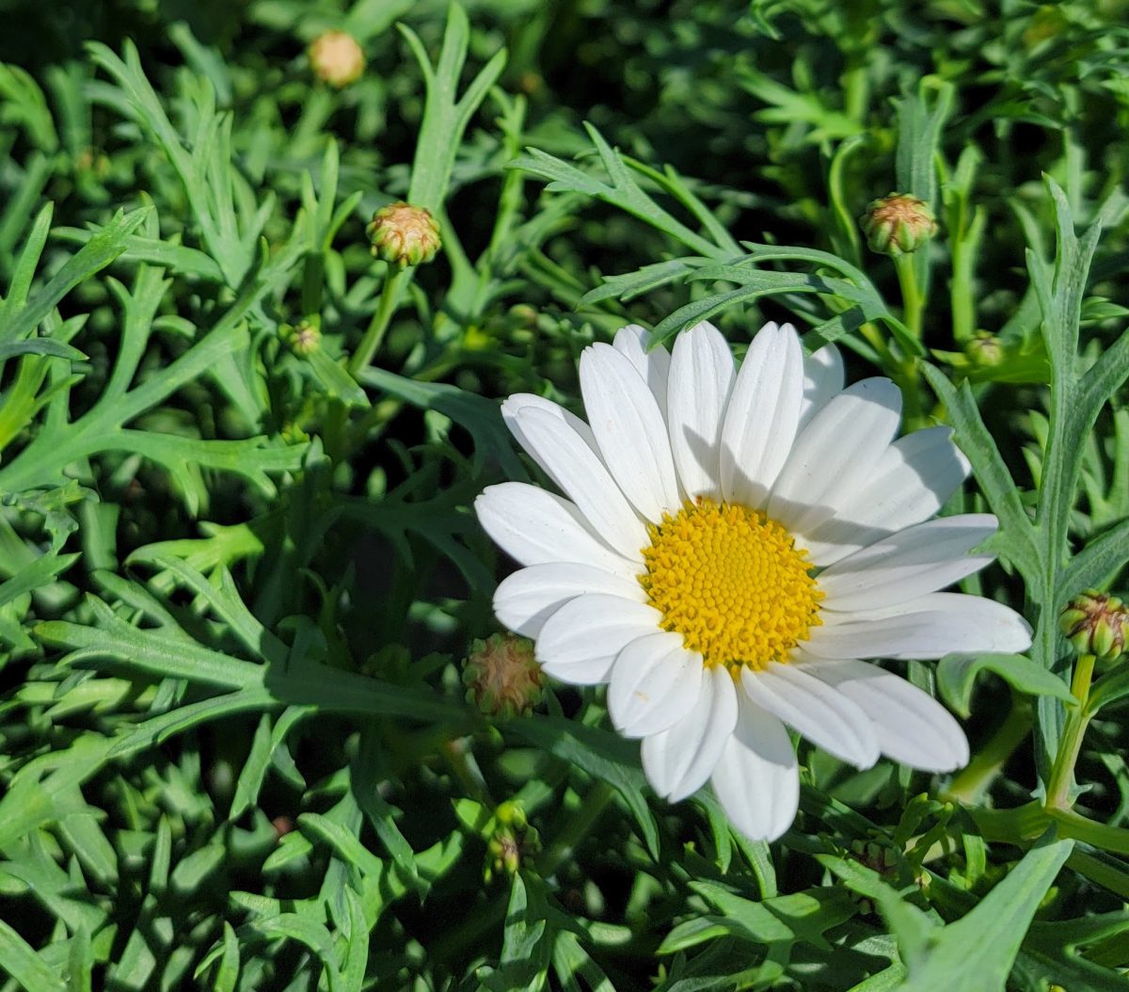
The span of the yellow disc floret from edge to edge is 1.3 cm.
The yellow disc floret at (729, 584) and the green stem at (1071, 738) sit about 3.1 cm from each other.
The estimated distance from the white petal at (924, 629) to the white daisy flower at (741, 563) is 2.0 cm.
